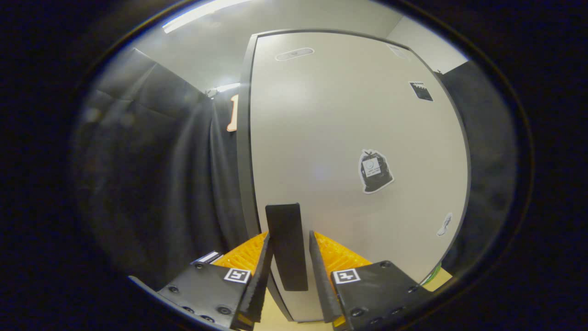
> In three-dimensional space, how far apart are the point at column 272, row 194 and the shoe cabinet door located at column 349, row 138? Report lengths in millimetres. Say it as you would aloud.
One hundred five millimetres.
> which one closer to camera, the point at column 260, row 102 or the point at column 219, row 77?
The point at column 260, row 102.
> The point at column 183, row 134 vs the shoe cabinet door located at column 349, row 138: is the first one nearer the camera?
No.
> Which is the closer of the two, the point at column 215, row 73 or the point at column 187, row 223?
The point at column 187, row 223.
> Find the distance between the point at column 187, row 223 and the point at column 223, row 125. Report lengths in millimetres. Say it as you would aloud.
Six hundred sixty-five millimetres.
